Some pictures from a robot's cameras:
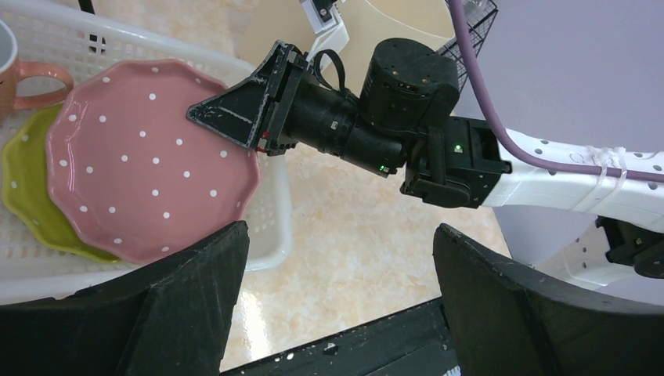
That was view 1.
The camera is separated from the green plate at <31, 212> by 0.310 m.
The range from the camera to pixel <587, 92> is 0.771 m.
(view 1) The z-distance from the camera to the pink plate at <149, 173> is 0.330 m.
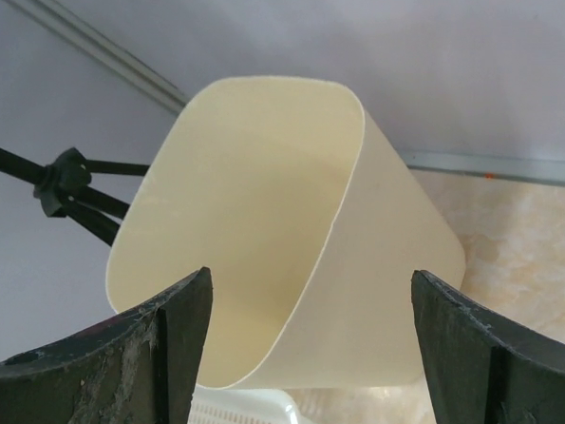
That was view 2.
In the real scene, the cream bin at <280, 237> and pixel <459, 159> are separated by 0.234 m, point to point.
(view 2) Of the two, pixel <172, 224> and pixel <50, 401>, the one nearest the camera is pixel <50, 401>.
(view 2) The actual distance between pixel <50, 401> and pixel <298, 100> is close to 0.275 m.
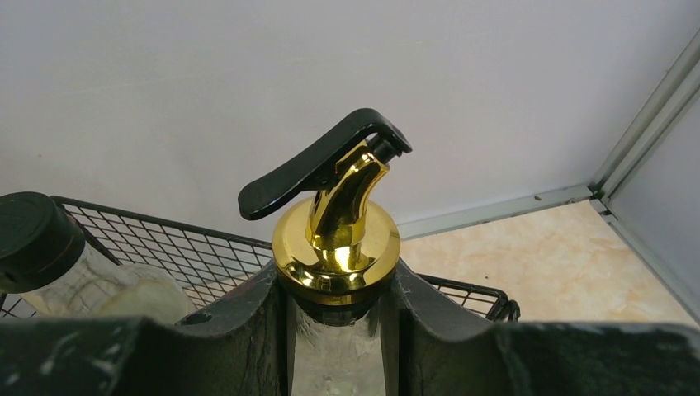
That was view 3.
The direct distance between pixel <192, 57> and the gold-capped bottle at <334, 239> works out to 0.242 m.
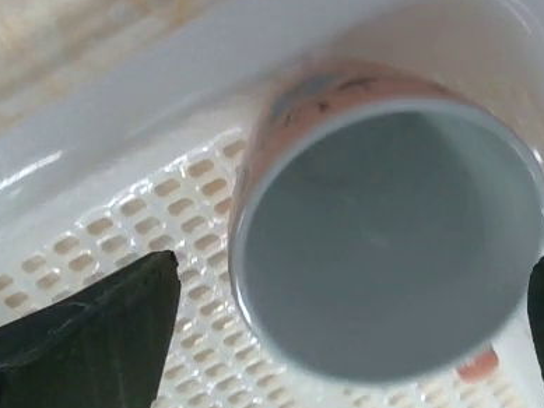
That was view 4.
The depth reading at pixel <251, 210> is 0.140 m.
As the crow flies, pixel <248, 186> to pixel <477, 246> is 0.066 m.
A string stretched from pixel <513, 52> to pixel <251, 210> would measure 0.157 m.
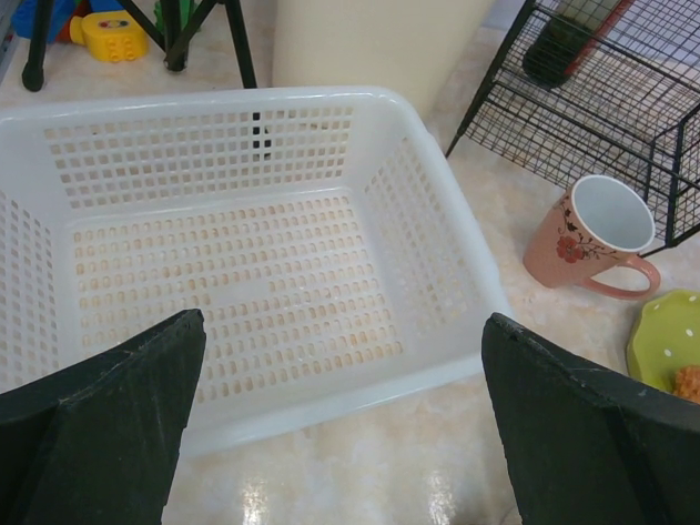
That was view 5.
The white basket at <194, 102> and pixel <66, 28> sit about 0.251 m from each other.
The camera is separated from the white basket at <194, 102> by 0.369 m.
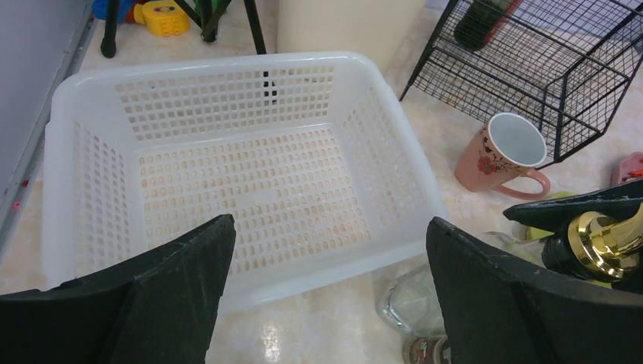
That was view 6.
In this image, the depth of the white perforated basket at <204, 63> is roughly 0.360 m.
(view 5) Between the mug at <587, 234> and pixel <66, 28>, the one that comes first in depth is the mug at <587, 234>.
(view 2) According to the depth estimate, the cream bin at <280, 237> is 0.441 m from the camera.
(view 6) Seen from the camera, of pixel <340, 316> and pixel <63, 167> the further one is pixel <340, 316>.
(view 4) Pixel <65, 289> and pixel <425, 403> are 0.179 m apart.
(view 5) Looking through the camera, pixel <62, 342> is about 0.351 m away.
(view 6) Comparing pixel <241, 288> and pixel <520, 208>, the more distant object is pixel <241, 288>.
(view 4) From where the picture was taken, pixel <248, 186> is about 0.147 m away.
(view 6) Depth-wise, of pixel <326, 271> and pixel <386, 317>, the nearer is pixel <326, 271>.
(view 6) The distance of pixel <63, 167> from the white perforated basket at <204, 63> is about 0.167 m.
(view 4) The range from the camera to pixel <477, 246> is 0.161 m.
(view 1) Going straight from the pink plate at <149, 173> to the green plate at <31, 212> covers 0.108 m.
